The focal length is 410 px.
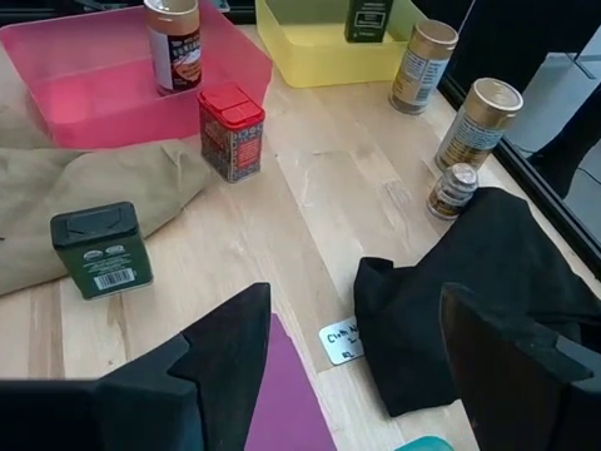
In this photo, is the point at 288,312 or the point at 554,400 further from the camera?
the point at 288,312

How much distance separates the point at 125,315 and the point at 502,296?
1.114 feet

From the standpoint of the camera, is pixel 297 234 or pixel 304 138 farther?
pixel 304 138

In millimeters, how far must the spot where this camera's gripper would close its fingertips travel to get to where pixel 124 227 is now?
247

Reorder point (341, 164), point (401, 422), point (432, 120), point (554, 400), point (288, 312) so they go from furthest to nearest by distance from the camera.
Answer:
point (432, 120), point (341, 164), point (288, 312), point (401, 422), point (554, 400)

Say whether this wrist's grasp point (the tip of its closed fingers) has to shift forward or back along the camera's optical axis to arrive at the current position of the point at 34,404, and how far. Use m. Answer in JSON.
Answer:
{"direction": "back", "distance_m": 0.072}

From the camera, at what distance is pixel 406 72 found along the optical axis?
547mm

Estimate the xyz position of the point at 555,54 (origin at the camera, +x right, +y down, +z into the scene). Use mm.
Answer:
(1812, -1215, 2793)

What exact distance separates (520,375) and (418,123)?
55.1 cm

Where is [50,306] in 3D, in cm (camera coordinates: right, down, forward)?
(-20.9, 6.8, 34.6)

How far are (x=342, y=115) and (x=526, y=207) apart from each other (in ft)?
0.861

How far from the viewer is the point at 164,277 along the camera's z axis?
1.235 feet

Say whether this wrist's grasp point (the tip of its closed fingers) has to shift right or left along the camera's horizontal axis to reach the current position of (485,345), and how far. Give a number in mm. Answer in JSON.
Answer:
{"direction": "right", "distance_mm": 22}

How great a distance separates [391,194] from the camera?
1.582 ft

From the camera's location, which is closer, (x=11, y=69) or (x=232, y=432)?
(x=232, y=432)

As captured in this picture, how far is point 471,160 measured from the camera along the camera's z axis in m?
0.489

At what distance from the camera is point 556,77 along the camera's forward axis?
2.591 m

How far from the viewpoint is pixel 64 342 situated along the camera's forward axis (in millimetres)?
330

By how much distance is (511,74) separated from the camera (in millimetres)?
1898

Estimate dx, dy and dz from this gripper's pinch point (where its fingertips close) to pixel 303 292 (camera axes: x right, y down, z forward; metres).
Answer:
(-0.012, 0.045, 0.279)

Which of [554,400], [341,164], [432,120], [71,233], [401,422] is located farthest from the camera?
[432,120]

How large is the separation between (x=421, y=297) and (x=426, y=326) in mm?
25

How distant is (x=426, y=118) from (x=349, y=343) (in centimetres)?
37.3

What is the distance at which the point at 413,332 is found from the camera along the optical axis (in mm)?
327

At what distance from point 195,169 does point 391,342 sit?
254 mm

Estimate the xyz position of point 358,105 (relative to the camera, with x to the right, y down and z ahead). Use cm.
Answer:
(8.4, -17.1, 58.0)

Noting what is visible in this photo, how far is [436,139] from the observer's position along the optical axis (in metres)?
0.558
